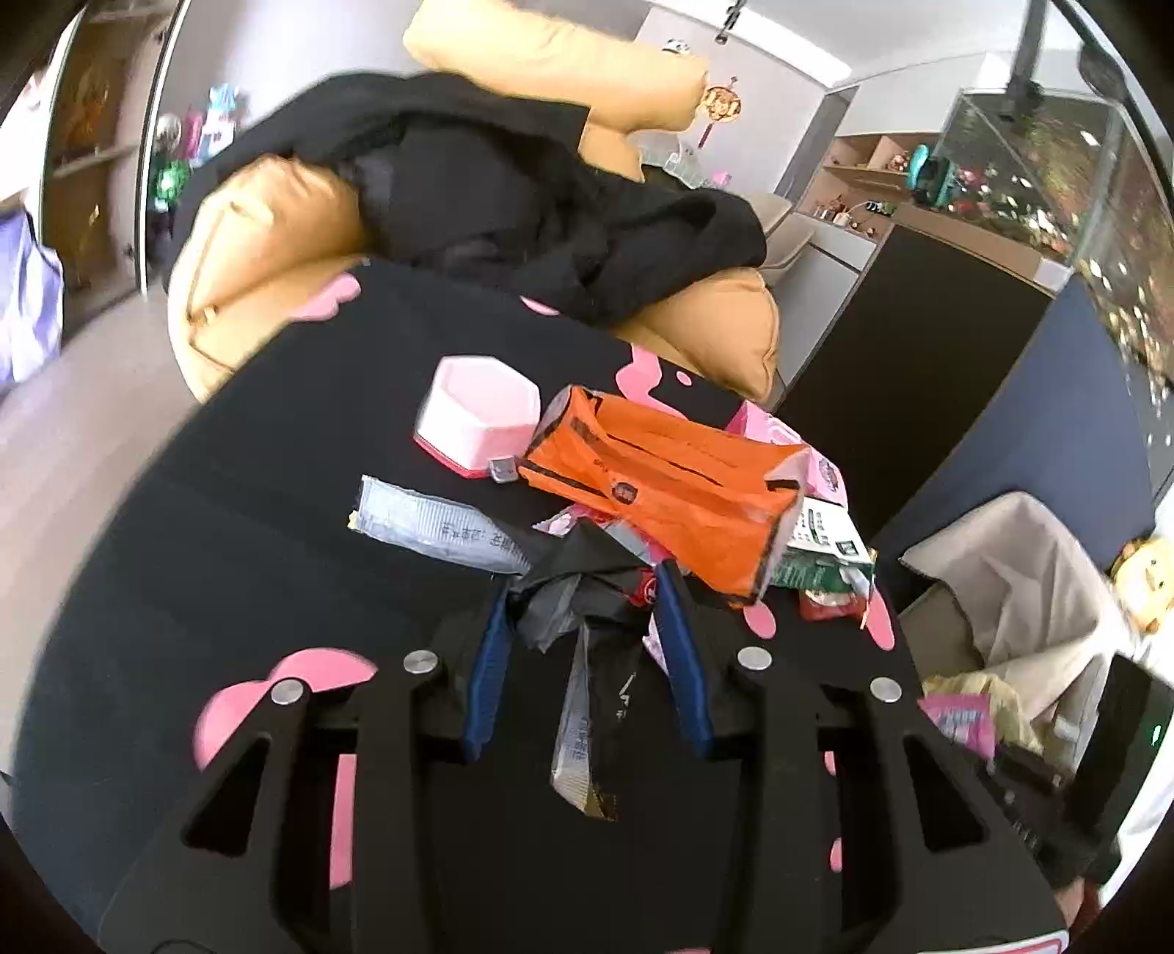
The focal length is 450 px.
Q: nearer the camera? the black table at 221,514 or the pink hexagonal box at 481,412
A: The black table sits closer.
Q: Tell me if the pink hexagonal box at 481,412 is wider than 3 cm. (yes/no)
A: yes
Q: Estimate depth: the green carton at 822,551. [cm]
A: Its depth is about 24.5 cm.
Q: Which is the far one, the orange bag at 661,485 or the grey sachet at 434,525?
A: Probably the orange bag.
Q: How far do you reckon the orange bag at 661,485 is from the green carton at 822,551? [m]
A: About 0.128 m.
